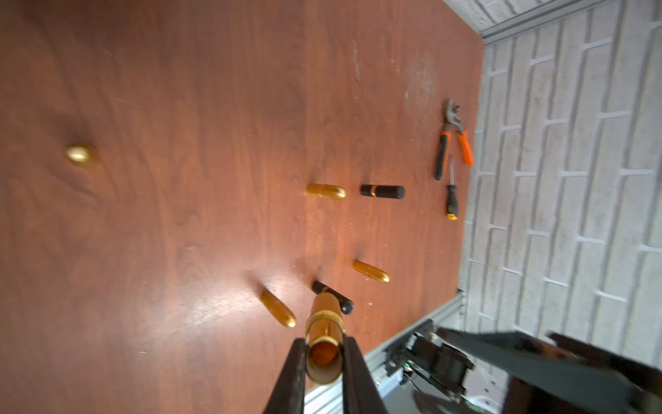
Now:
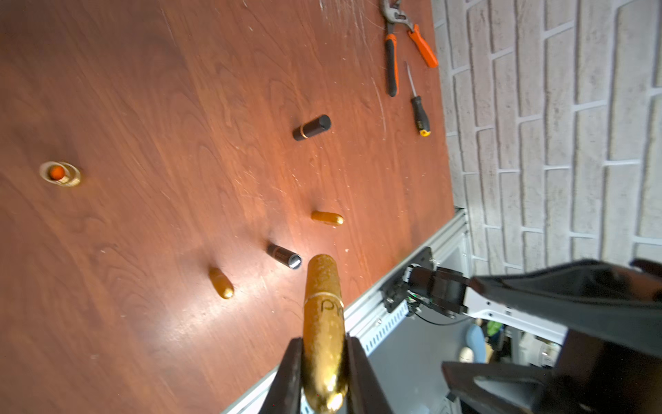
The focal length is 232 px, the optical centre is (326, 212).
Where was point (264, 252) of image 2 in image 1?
[309, 287]
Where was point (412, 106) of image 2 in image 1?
[447, 191]
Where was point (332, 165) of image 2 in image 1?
[380, 223]
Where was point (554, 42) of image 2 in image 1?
[570, 182]
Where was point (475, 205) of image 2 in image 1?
[474, 292]
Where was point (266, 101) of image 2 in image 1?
[349, 155]
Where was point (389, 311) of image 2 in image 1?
[388, 374]
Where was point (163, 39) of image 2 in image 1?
[297, 87]
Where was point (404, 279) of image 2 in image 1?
[408, 346]
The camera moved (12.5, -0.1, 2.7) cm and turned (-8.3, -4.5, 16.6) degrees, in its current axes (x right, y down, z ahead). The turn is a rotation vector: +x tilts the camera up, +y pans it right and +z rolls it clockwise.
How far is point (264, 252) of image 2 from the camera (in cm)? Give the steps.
Match in image 1: (309, 287)
Lens distortion: small
With the camera's turn undone = (309, 287) rotated by (8.3, 4.5, -16.6) degrees = (344, 251)
Disparity in x = 344 - 264 = 80 px
Pixels from centre = 344 - 326 = 18 px
Depth = (focal length * move right - pixels from centre * move ahead) / disparity = (232 * 12.5 - 18 * 2.7) / 80 = (2900 - 48.6) / 80 = 2851.4 / 80 = 35.6 cm
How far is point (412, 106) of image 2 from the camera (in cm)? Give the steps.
Match in image 1: (447, 191)
Lens distortion: small
With the camera's turn undone = (447, 191) rotated by (8.3, 4.5, -16.6) degrees = (459, 115)
Disparity in x = 459 - 412 = 47 px
Pixels from centre = 459 - 326 = 133 px
Depth = (focal length * move right - pixels from centre * move ahead) / disparity = (232 * 12.5 - 133 * 2.7) / 47 = (2900 - 359.1) / 47 = 2540.9 / 47 = 54.1 cm
